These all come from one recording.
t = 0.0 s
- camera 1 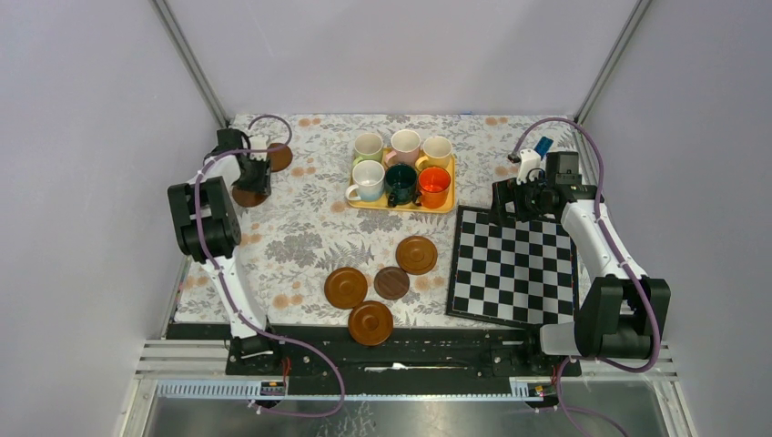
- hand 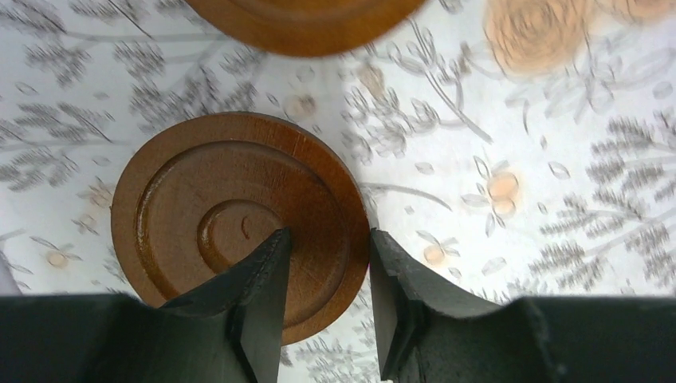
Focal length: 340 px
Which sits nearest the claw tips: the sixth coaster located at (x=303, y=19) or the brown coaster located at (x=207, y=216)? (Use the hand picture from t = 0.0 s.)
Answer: the brown coaster
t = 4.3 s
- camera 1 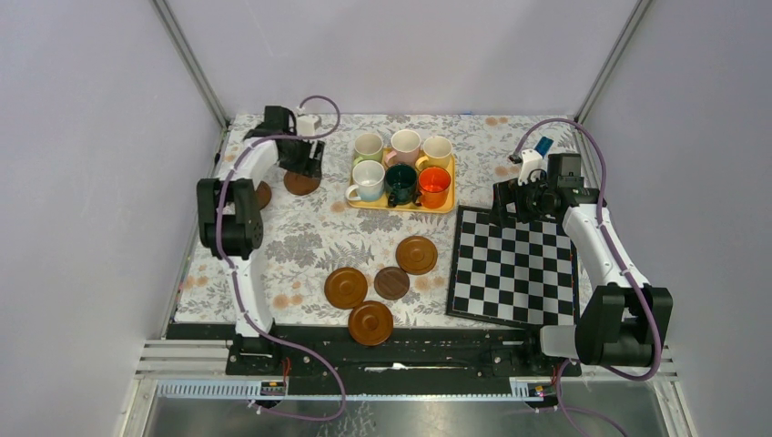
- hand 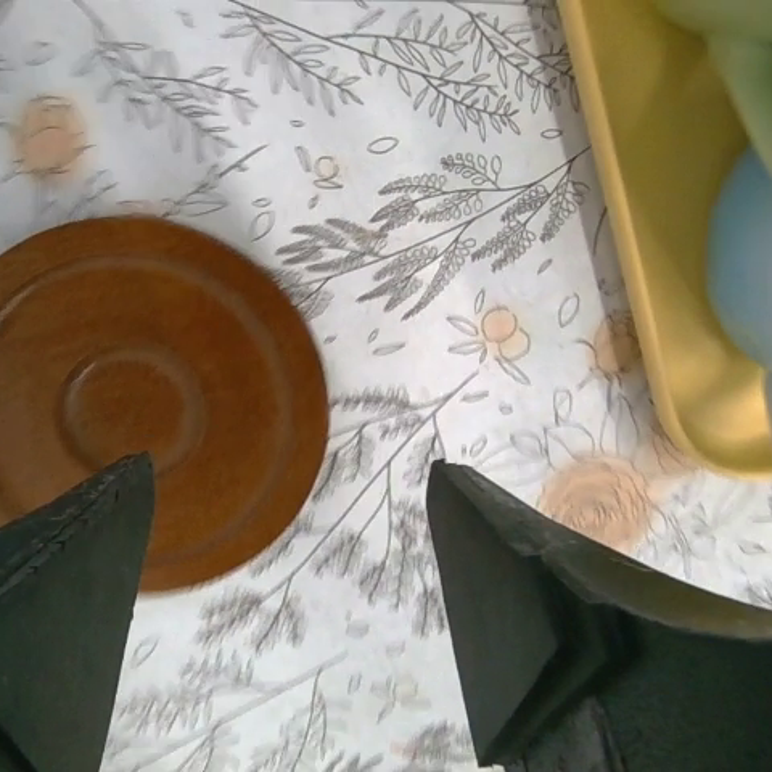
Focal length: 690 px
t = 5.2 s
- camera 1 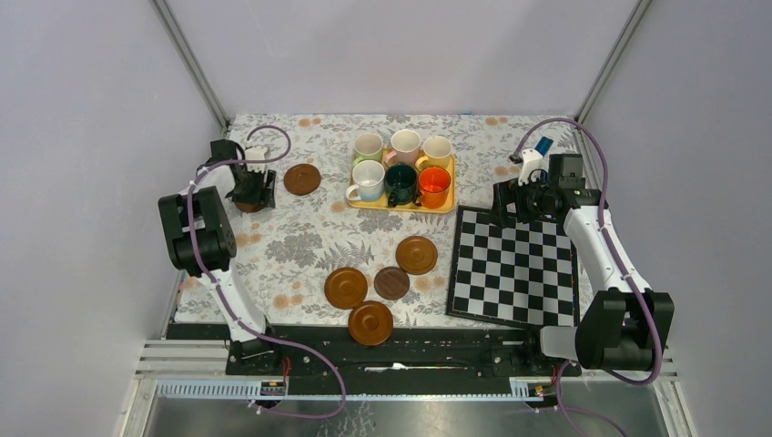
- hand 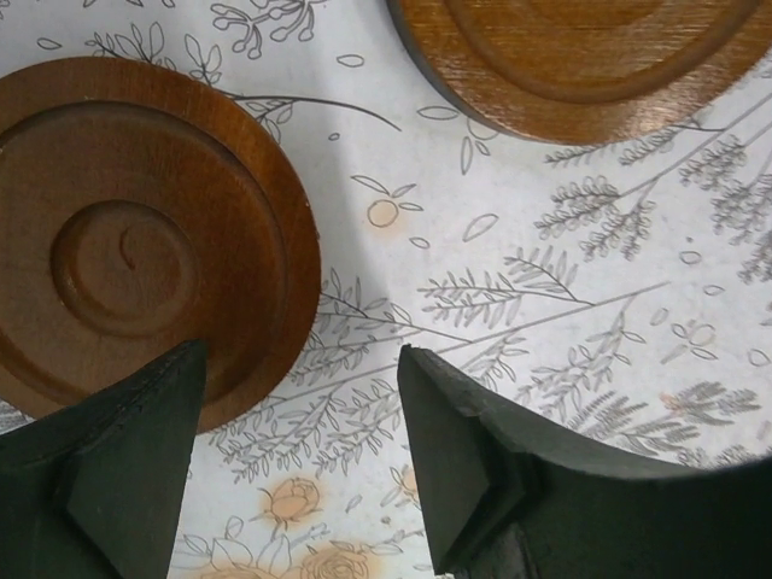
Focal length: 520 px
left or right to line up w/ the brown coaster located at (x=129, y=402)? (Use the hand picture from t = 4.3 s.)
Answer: left
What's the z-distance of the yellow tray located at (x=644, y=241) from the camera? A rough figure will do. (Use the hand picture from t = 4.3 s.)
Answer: roughly 20 centimetres
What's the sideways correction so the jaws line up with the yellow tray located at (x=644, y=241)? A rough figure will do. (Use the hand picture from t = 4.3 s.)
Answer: 10 centimetres right
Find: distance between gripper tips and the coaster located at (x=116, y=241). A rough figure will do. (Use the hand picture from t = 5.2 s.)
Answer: roughly 6 centimetres
